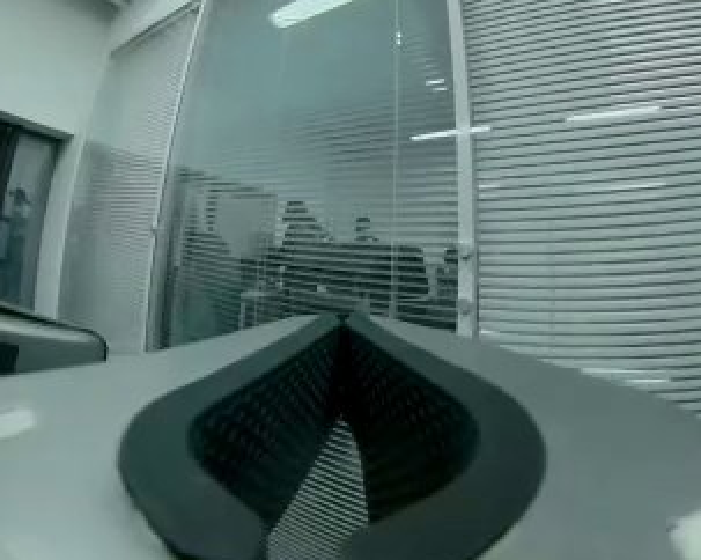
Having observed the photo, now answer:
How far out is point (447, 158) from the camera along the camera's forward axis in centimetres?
70.4

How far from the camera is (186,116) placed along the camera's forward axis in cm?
120.0

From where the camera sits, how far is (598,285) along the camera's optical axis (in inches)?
22.23

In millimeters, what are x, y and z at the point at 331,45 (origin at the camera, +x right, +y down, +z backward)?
(-56, -671, -848)

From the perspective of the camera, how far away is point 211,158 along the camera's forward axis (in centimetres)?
110.4

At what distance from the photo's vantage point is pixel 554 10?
53.3 centimetres

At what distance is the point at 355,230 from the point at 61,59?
279.2 centimetres

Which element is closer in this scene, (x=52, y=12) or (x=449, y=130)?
(x=449, y=130)

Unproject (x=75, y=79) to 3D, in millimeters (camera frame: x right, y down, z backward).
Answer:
(-2133, -1331, -1912)

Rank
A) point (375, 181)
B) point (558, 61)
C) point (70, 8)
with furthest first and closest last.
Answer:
point (70, 8) → point (375, 181) → point (558, 61)

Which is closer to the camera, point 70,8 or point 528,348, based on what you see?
point 528,348

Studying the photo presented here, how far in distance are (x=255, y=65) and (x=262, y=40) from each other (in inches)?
4.15

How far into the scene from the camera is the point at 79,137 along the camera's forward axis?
6.295 ft

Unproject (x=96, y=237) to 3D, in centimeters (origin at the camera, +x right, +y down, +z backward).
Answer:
(-130.8, -13.7, -158.4)

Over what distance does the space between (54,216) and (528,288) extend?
9.318 ft

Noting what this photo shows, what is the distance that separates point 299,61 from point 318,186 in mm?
423

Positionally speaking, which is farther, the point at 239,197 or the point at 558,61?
the point at 239,197

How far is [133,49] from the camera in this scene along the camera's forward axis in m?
1.606

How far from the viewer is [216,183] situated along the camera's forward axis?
1084 mm

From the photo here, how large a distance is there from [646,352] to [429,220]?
48.6 cm

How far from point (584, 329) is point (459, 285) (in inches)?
9.56

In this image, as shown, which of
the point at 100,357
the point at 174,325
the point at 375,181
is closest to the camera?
the point at 100,357

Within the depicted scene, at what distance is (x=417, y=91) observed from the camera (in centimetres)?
72.8
